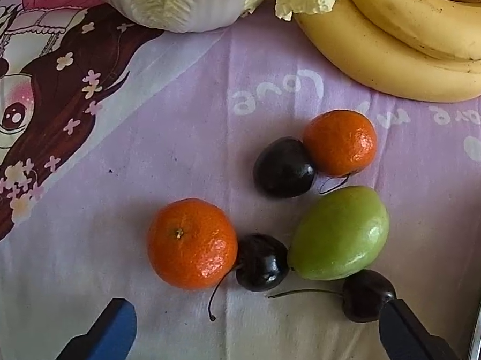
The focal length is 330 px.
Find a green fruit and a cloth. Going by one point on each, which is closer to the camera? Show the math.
Green fruit: at (342, 235), depth ≈ 13.9 cm
Cloth: at (2, 175), depth ≈ 15.9 cm
Compare the depths: 13.9 < 15.9
Closer: green fruit
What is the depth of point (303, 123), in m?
0.174
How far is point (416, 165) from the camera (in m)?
0.177
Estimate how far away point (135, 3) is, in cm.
13.9
